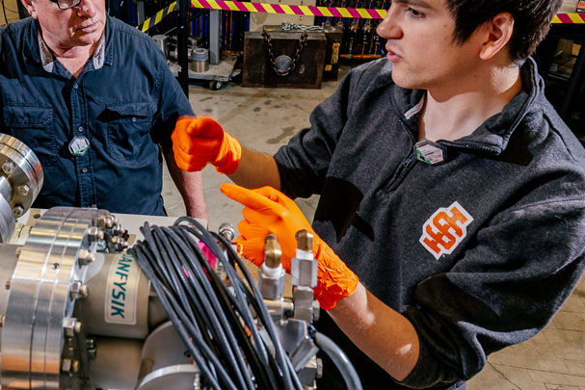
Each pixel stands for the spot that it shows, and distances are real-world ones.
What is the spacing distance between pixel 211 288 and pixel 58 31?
119 centimetres

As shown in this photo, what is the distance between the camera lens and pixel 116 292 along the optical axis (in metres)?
0.70

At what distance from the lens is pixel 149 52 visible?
5.55 ft

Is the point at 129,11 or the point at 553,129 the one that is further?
the point at 129,11

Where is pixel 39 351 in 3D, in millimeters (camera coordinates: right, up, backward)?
(-315, -195, -625)

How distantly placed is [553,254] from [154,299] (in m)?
0.70

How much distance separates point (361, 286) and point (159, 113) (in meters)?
0.97

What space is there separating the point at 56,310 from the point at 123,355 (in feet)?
0.50

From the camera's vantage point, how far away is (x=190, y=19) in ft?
15.2

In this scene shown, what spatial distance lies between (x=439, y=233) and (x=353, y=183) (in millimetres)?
247

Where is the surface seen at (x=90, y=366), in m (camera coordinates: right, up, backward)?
(-0.30, -0.25, -0.75)

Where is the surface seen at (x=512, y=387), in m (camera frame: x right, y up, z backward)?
(0.82, -0.75, -2.47)

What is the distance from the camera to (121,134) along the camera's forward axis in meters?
1.65

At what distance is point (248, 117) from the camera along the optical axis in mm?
4082

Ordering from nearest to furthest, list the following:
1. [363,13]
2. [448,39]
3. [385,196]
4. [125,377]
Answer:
[125,377] < [448,39] < [385,196] < [363,13]

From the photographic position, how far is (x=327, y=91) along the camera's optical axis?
14.9ft

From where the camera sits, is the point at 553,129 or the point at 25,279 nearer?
the point at 25,279

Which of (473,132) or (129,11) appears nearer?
(473,132)

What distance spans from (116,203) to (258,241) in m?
0.76

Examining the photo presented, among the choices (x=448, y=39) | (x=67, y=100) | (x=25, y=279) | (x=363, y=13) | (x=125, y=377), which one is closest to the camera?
(x=25, y=279)

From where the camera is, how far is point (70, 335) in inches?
25.2

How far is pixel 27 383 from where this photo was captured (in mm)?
638

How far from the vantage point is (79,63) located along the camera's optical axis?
1.55 m
